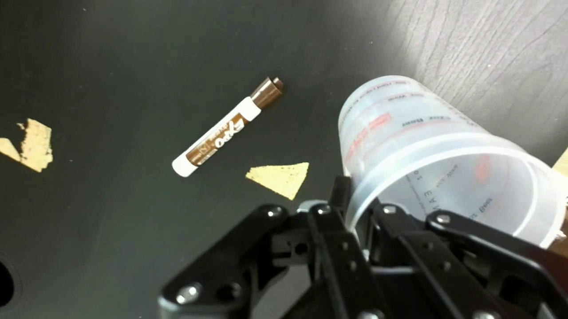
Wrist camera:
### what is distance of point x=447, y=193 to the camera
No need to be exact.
194 mm

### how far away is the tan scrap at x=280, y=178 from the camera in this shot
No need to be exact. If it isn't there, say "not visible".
300 mm

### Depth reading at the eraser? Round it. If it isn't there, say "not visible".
not visible

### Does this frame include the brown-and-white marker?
yes

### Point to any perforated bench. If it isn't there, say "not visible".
not visible

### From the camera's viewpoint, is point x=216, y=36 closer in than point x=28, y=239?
yes

